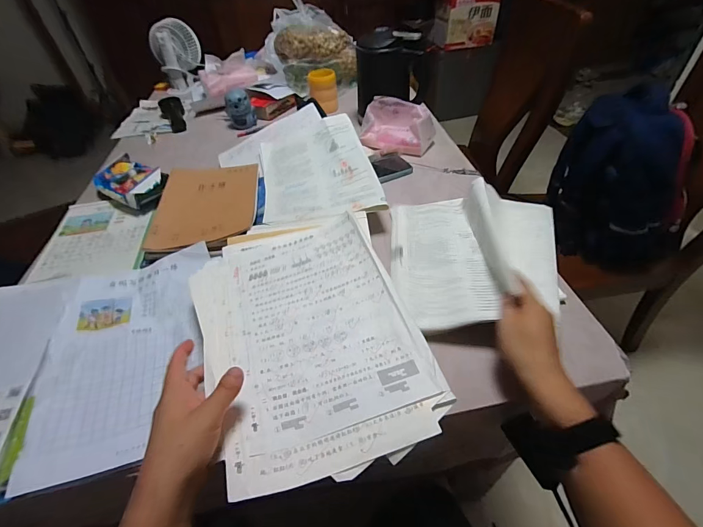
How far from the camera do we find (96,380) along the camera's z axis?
42.4 centimetres

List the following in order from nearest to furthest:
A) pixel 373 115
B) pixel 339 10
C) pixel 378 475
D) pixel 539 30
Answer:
pixel 378 475 < pixel 373 115 < pixel 539 30 < pixel 339 10

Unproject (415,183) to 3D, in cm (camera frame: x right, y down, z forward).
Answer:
(13.2, -16.4, 70.7)

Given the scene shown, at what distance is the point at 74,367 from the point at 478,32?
8.148 ft

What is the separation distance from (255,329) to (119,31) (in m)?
2.524

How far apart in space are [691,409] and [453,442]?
1.138 metres

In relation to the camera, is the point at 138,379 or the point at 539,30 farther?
the point at 539,30

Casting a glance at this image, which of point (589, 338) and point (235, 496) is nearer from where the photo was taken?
point (235, 496)

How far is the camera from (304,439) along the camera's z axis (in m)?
0.325

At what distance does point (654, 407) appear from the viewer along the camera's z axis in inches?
44.83

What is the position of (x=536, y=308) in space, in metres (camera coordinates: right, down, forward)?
(0.202, 0.049, 0.377)

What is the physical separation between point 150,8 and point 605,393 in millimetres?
2723

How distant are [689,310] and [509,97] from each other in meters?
0.964

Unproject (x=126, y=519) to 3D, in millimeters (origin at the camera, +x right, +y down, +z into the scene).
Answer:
(-162, 184, 249)

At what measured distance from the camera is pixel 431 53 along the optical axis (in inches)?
88.21

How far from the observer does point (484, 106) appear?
4.183 ft

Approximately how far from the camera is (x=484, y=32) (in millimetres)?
2066

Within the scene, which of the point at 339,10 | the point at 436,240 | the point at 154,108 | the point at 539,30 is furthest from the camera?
the point at 339,10

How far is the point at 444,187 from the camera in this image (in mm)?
691

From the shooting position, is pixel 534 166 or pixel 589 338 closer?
pixel 589 338

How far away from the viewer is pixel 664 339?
120.4 centimetres

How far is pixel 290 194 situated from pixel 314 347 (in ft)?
1.137

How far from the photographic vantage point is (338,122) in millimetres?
724
